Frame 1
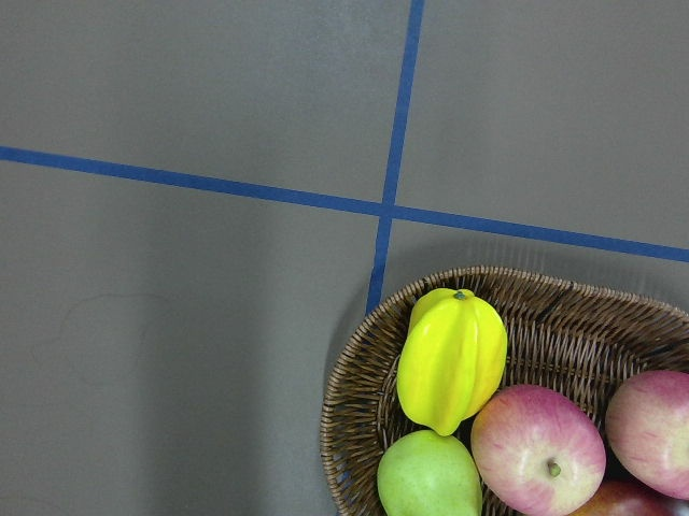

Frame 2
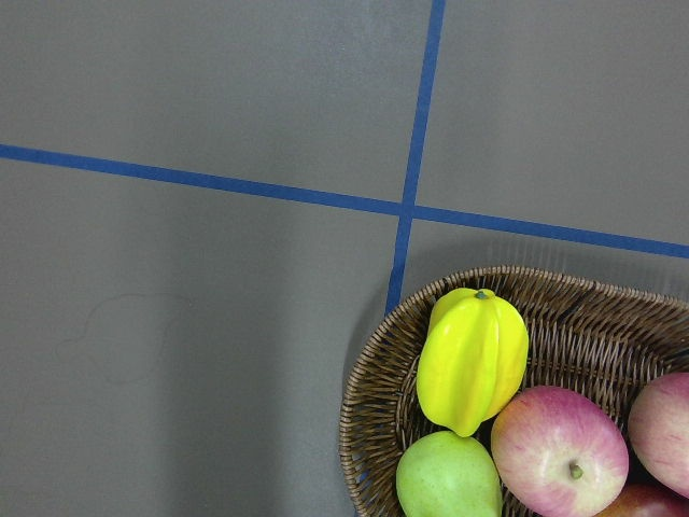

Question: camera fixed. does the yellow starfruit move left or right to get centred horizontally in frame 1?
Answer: Left

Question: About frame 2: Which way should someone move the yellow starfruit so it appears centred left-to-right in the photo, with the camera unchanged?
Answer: Left

